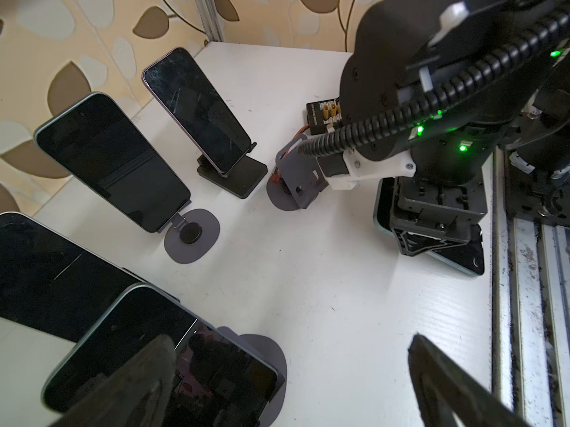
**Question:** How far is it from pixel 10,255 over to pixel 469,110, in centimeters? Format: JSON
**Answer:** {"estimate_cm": 34.8}

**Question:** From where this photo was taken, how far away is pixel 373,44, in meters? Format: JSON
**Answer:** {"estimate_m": 0.113}

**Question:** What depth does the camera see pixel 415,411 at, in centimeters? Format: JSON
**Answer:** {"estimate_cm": 22.6}

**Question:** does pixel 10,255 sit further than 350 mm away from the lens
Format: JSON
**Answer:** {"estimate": false}

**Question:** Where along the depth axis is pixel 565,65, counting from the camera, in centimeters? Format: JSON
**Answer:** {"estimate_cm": 23.6}

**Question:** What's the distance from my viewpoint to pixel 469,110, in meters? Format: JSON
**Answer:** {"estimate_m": 0.126}

